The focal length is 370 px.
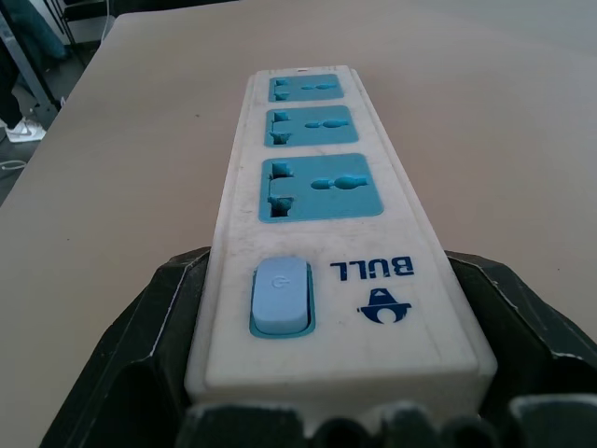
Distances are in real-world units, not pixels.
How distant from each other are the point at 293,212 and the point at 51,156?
22.8 centimetres

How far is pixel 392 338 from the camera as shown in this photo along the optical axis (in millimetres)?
67

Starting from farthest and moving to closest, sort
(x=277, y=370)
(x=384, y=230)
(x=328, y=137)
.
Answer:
(x=328, y=137)
(x=384, y=230)
(x=277, y=370)

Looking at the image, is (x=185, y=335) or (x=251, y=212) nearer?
(x=185, y=335)

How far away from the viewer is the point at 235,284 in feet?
0.26

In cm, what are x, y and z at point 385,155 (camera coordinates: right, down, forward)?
(3.0, -2.2, 12.1)

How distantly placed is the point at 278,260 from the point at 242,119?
3.37 inches

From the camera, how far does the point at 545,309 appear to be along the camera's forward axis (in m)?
0.06

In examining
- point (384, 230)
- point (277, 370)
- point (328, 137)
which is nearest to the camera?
point (277, 370)

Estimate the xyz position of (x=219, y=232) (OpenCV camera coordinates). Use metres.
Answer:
(-0.019, 0.002, 0.093)

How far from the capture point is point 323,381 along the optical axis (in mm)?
63

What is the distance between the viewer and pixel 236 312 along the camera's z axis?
7.2 cm

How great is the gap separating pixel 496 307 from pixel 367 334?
24 mm

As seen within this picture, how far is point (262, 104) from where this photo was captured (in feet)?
0.51

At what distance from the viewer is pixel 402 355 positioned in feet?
0.21

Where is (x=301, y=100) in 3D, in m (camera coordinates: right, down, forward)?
(0.003, -0.053, 0.157)

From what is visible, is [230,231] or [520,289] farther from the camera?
[230,231]

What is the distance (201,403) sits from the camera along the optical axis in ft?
0.20

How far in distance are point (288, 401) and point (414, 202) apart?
2.38 inches

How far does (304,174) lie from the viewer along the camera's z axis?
4.43 inches

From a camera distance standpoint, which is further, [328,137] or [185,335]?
[328,137]

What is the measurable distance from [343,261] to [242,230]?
2.7cm

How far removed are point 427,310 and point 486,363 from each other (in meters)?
0.01
